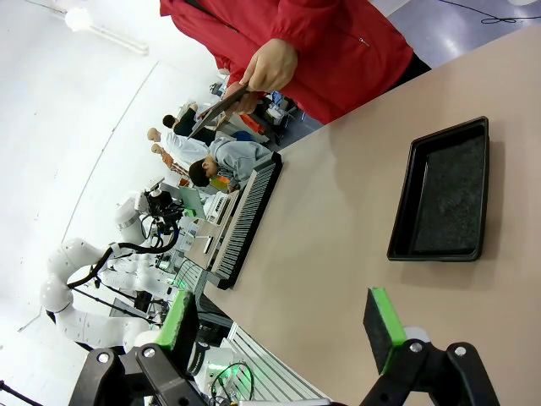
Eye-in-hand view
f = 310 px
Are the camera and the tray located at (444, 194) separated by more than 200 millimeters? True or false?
True
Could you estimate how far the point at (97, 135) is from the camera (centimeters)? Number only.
474.0
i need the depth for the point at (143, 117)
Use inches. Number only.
201.8
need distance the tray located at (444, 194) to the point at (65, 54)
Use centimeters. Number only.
654.0
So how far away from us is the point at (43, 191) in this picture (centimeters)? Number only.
421.0
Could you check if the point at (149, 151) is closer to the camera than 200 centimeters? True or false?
False
